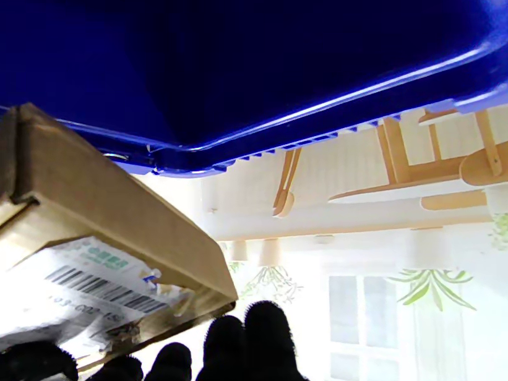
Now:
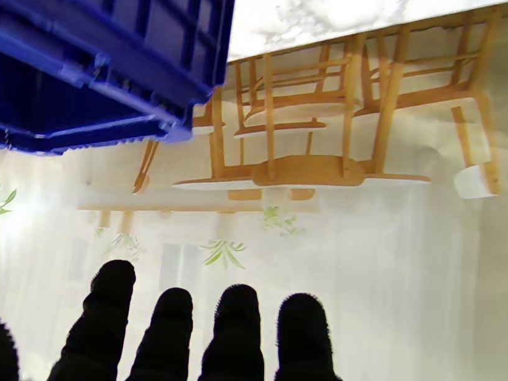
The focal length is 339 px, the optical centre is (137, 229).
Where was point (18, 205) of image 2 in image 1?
hidden
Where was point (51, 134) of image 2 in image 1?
[211, 144]
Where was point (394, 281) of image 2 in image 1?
out of view
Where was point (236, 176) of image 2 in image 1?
[431, 177]
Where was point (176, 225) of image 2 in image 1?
[345, 251]
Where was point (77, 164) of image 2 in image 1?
[199, 188]
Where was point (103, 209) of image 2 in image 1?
[236, 238]
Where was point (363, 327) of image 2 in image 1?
out of view
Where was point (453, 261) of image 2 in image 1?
out of view
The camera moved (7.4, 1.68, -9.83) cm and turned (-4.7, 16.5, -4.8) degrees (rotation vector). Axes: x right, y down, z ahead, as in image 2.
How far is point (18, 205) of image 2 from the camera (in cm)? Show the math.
In image 1: hidden, so can't triangulate
Depth ≈ 81.3 cm
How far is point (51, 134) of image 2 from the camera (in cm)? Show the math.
In image 1: (211, 144)
Lens distortion: small
With the camera's turn undone = (211, 144) rotated by (4.7, -16.5, 4.8) degrees = (121, 118)
Disparity in x = 121 − 51 = 70 px
Pixels from centre = 121 − 137 = -16 px
Depth = (focal length × move right − pixels from centre × move ahead) ÷ disparity = (339 × 7.4 − (-16) × (-9.83)) ÷ 70 = (2508.6 − 157.28) ÷ 70 = 2351.32 ÷ 70 = 33.6 cm
